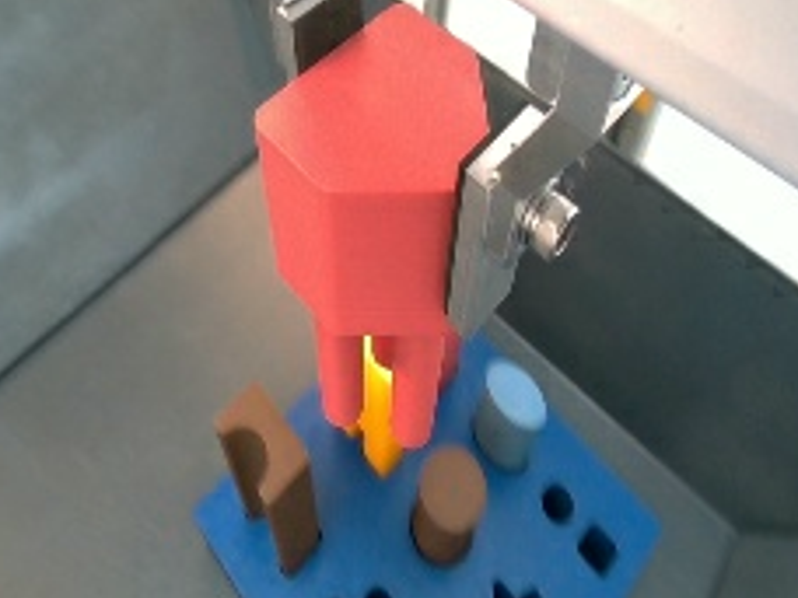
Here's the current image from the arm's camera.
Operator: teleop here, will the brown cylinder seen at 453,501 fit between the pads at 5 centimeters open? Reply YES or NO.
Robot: YES
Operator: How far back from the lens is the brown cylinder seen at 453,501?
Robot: roughly 32.4 centimeters
